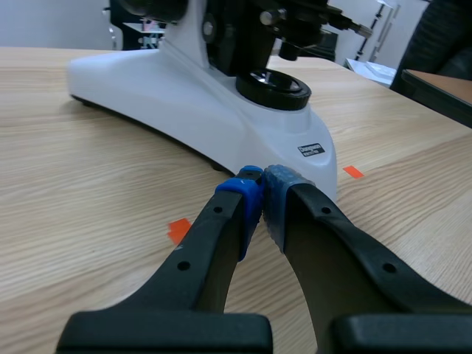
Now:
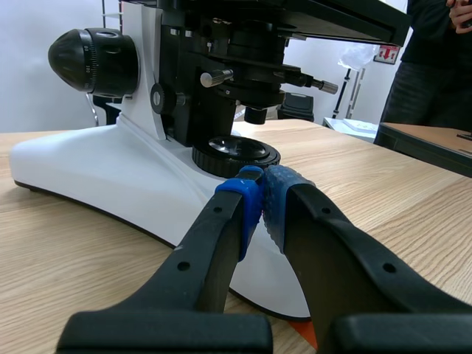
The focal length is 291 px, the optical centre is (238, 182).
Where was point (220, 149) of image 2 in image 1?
[260, 80]
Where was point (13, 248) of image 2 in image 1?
[82, 150]
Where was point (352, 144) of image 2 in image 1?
[372, 89]
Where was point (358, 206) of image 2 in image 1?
[368, 147]
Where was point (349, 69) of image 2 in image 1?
[382, 5]
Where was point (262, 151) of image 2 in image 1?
[296, 86]
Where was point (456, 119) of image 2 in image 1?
out of view
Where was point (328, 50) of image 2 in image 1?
out of view
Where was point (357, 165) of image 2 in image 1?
[373, 110]
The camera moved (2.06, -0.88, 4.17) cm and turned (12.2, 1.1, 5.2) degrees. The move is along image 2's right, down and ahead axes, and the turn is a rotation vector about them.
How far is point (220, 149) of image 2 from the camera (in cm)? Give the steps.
In image 1: (260, 80)
Lens distortion: small
With the camera's turn undone = (260, 80) rotated by (-12.2, -1.1, -5.2) degrees = (247, 144)
Shift in x = 247 - 220 = 27 px
Pixels from centre = 247 - 238 = 9 px
Depth = (focal length * move right - pixels from centre * move ahead) / shift = (291 * 2.06 - 9 * 4.17) / 27 = (599.46 - 37.53) / 27 = 561.93 / 27 = 20.8 cm
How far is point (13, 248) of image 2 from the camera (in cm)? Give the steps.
In image 1: (82, 150)
Lens distortion: small
With the camera's turn undone = (82, 150) rotated by (-12.2, -1.1, -5.2) degrees = (75, 227)
Shift in x = 75 - 13 = 62 px
Pixels from centre = 75 - 238 = -163 px
Depth = (focal length * move right - pixels from centre * move ahead) / shift = (291 * 2.06 - (-163) * 4.17) / 62 = (599.46 - (-679.71)) / 62 = 1279.17 / 62 = 20.6 cm
